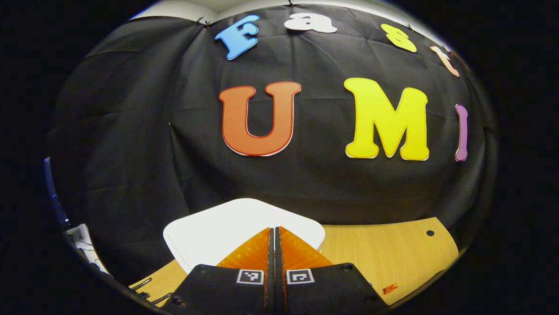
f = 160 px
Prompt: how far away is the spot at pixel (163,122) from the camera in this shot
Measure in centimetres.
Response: About 61.3 cm.

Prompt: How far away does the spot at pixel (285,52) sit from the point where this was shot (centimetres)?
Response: About 58.2 cm from the camera.

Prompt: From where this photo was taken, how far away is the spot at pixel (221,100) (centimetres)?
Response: Its depth is about 64.5 cm.

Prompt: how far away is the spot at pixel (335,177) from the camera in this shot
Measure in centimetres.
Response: 57.6 cm or so.

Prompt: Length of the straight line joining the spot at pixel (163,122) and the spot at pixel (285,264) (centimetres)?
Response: 86.9 cm

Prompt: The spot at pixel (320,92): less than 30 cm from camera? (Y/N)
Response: N.

